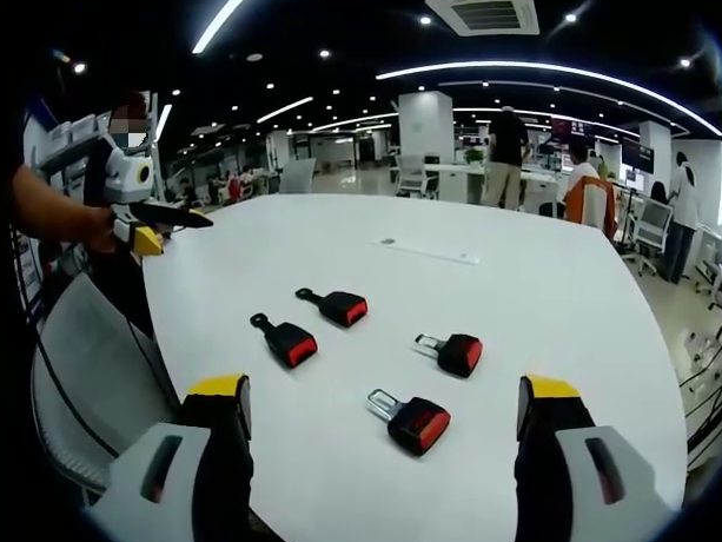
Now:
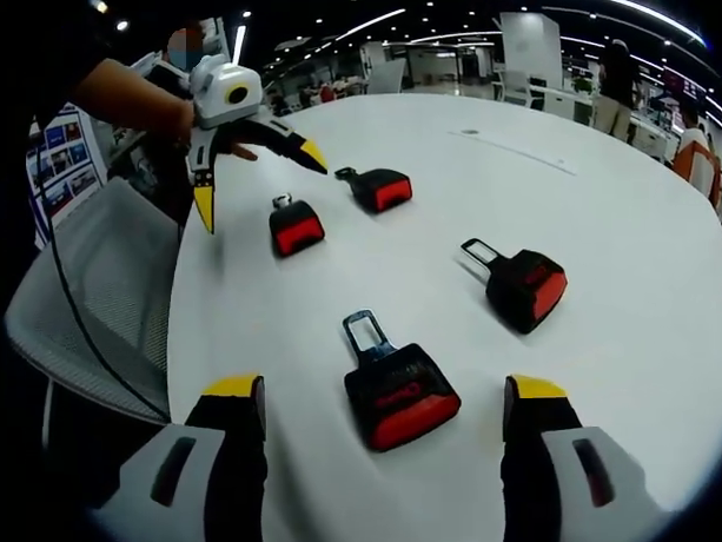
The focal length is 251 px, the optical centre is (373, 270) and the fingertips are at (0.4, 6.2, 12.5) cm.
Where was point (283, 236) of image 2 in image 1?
[291, 353]
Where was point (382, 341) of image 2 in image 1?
[395, 402]
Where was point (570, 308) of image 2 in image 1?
[492, 357]
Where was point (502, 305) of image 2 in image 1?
[449, 367]
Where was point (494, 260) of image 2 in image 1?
[437, 345]
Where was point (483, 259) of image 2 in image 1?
[430, 345]
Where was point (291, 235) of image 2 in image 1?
[296, 352]
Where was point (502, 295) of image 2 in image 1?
[448, 361]
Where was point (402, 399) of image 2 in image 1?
[425, 420]
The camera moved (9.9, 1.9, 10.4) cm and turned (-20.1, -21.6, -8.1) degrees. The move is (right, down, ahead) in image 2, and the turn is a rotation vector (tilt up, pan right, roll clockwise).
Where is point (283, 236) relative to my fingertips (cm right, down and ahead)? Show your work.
In image 1: (291, 353)
Lens distortion: small
Without the rotation = (291, 353) rotated by (20.1, 21.6, 8.1) degrees = (387, 255)
Parallax in x = 387 − 283 = 104 px
Pixels from centre = 387 − 373 = 14 px
Depth = (focal length × move right − pixels from centre × move ahead) ÷ parallax = (251 × 9.9 − 14 × 10.4) ÷ 104 = (2484.9 − 145.6) ÷ 104 = 2339.3 ÷ 104 = 22.5 cm
Right of the camera ≈ -8.5 cm
Down from the camera ≈ -3.2 cm
From the fingertips = (right, down, depth) − fingertips = (-8.5, -3.2, 22.5) − (0.4, 6.2, 12.5) = (-8.9, -9.4, 10.0) cm
Would the fingertips close on that exact spot? no
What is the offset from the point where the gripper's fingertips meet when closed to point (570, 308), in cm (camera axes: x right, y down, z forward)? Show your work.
In image 1: (492, 357)
Lens distortion: too large to triangulate
Depth ≈ 14.9 cm
Right of the camera ≈ 15.3 cm
Down from the camera ≈ 2.9 cm
From the fingertips = (right, down, depth) − fingertips = (15.3, 2.9, 14.9) − (0.4, 6.2, 12.5) = (14.9, -3.3, 2.4) cm
Would the fingertips close on that exact spot? no
